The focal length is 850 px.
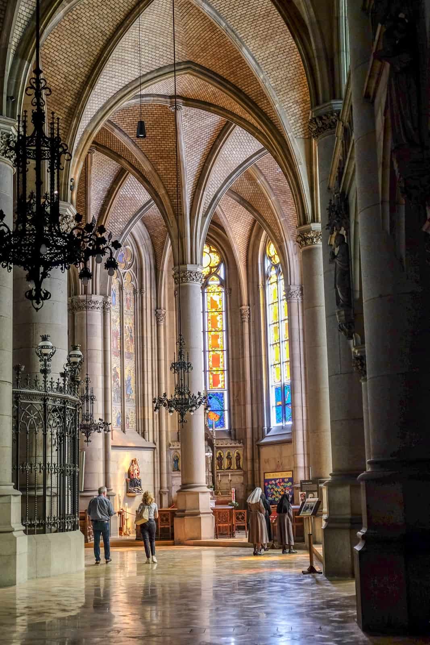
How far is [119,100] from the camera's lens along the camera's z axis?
801 inches

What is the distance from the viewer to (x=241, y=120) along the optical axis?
21.9 metres

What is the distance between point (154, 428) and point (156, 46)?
14333mm

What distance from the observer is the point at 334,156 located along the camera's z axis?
1255 centimetres

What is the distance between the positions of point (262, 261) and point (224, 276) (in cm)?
159

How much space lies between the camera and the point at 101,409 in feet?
90.1

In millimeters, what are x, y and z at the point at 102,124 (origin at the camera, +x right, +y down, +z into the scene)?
(-2695, -4739, 20328)

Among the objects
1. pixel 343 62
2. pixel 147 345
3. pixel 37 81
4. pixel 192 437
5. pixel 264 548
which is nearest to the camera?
pixel 37 81

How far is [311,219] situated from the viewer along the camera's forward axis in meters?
19.9

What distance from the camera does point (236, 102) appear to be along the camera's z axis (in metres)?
21.2

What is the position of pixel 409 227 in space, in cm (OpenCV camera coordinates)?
(174, -85, 761)

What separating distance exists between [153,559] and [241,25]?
1150 cm

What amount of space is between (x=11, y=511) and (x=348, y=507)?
16.1 feet

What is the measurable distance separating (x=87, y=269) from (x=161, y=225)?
21.2m

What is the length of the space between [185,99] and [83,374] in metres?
9.52

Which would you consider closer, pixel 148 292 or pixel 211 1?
pixel 211 1

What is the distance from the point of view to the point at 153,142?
23.9 metres

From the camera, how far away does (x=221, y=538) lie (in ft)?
78.1

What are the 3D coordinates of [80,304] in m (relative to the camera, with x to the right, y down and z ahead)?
(-4.36, -0.57, 27.53)

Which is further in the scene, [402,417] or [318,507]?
[318,507]

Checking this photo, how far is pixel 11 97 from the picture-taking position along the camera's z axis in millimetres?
13906

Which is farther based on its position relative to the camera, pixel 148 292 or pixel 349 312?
pixel 148 292

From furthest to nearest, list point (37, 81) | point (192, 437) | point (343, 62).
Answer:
point (192, 437)
point (343, 62)
point (37, 81)
